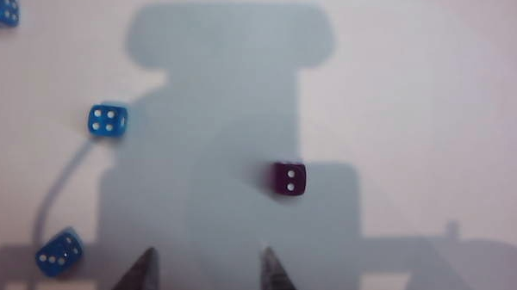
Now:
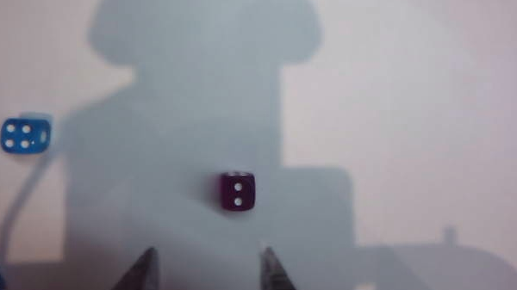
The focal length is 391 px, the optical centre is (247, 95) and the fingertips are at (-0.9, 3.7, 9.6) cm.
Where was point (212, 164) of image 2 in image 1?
[260, 154]
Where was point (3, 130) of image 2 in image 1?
[90, 114]
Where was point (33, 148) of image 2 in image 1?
[115, 131]
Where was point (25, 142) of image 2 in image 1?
[109, 126]
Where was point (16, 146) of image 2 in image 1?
[101, 129]
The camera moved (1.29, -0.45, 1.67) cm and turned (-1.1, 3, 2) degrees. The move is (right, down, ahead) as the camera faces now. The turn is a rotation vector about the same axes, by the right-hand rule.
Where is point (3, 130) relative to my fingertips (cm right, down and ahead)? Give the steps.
Same point in image 1: (90, 114)
Lens distortion: small
Without the rotation = (90, 114) rotated by (1.1, -3, -2) degrees = (67, 113)
Shift in x = 67 − 3 = 64 px
Pixels from centre = 67 − 247 = -180 px
Depth = (focal length × move right − pixels from centre × move ahead) / shift = (391 × 1.29 − (-180) × 1.67) / 64 = (504.39 − (-300.6)) / 64 = 804.99 / 64 = 12.6 cm
Right of the camera = (x − centre x) × depth / focal length = (3 − 247) × 12.6 / 391 = -7.9 cm
Down from the camera = (y − centre y) × depth / focal length = (130 − 95) × 12.6 / 391 = 1.1 cm
From the fingertips = (right, down, depth) − fingertips = (-7.9, 1.1, 12.6) − (-0.9, 3.7, 9.6) = (-7.0, -2.6, 3.0) cm
If I closed now, would that point be between the fingertips? no
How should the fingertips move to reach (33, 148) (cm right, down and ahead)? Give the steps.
Same point in image 1: (115, 131)
Lens distortion: small
Without the rotation = (115, 131) rotated by (1.1, -3, -2) degrees = (93, 129)
Shift in x = 93 − 33 = 60 px
Pixels from centre = 93 − 247 = -154 px
Depth = (focal length × move right − pixels from centre × move ahead) / shift = (391 × 1.29 − (-154) × 1.67) / 60 = (504.39 − (-257.18)) / 60 = 761.57 / 60 = 12.7 cm
Right of the camera = (x − centre x) × depth / focal length = (33 − 247) × 12.7 / 391 = -7.0 cm
Down from the camera = (y − centre y) × depth / focal length = (148 − 95) × 12.7 / 391 = 1.7 cm
From the fingertips = (right, down, depth) − fingertips = (-7.0, 1.7, 12.7) − (-0.9, 3.7, 9.6) = (-6.1, -2.0, 3.1) cm
If I closed now, would that point be between the fingertips? no
